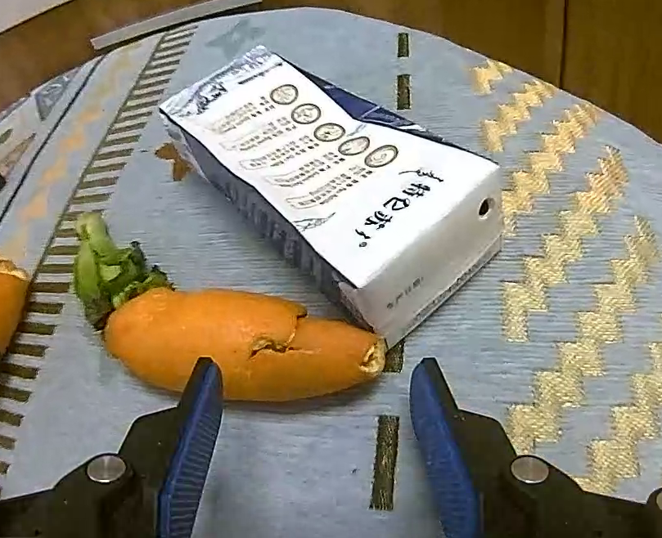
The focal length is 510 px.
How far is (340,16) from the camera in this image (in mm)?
275

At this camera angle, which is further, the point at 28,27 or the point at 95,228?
the point at 28,27

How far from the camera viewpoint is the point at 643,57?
0.35m

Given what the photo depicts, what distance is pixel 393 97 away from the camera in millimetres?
217

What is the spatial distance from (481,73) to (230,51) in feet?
0.50

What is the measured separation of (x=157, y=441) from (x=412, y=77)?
195mm

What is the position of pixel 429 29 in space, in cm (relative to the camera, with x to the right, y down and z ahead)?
(7.5, -18.0, 34.5)

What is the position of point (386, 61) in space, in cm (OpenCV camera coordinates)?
(2.8, -10.2, 23.5)

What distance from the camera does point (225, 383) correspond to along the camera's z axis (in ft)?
0.45

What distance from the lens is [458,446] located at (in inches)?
3.53

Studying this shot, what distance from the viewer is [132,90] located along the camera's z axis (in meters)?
0.29

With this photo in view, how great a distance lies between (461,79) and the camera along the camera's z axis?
0.21 meters

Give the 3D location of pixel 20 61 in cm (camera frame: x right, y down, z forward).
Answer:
(-27.2, -18.0, 35.3)

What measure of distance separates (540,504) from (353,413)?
0.08 m

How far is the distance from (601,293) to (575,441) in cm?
4.9

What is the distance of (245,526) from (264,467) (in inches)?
0.73

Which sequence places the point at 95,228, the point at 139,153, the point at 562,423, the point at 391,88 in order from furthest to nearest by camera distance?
the point at 139,153 > the point at 391,88 > the point at 95,228 > the point at 562,423

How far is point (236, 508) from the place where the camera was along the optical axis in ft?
0.43

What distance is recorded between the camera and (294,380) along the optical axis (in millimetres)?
130

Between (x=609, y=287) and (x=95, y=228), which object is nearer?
(x=609, y=287)

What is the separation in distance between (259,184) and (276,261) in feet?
0.12

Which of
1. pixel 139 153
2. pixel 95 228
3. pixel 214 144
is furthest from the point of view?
pixel 139 153
